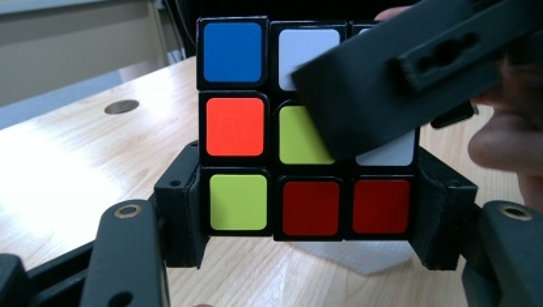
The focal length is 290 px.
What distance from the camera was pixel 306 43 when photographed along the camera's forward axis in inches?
2.85

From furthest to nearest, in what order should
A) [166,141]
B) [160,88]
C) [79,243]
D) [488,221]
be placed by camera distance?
1. [160,88]
2. [166,141]
3. [79,243]
4. [488,221]

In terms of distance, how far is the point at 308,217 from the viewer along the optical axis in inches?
3.18

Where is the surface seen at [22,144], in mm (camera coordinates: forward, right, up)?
(344, -305, 11)

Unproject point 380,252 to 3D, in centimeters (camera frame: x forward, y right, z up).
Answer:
(20.4, 7.8, -7.2)

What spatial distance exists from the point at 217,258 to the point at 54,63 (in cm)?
158.9

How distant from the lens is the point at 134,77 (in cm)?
172.4

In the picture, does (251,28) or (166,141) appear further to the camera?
(166,141)

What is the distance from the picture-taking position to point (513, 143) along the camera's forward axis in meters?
0.110

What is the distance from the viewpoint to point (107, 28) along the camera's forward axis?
1.508 metres

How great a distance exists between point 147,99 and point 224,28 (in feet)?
1.361

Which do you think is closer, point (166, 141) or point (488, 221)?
point (488, 221)

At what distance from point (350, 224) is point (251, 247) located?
0.476 feet

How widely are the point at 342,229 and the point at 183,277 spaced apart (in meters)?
0.152

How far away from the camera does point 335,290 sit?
0.600ft

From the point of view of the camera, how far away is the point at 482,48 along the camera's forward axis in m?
0.073

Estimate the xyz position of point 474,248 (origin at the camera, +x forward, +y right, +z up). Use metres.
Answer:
(0.067, 0.048, -0.023)

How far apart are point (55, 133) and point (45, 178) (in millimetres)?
102

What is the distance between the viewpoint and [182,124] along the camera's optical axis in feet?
1.218

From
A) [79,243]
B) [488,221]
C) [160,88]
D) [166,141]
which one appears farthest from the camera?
[160,88]

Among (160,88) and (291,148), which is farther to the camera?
(160,88)

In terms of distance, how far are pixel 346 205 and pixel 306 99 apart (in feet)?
0.104

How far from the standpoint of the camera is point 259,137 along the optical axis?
0.255ft
